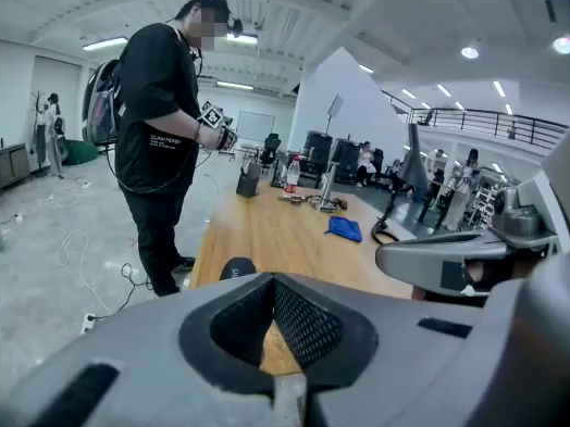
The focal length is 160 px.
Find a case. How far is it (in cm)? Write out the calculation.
Pixel: (237, 268)
Edges: (222, 270), (253, 263)
Size in pixels = √((253 - 222)² + (270 - 263)²) = 32 px
Actual size ≈ 6.7 cm
Distance = focal length · actual size / size in pixels = 160 · 6.7 / 32 = 33.5 cm
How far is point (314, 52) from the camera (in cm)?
254.9
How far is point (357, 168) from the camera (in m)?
3.97
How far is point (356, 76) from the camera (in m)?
3.35
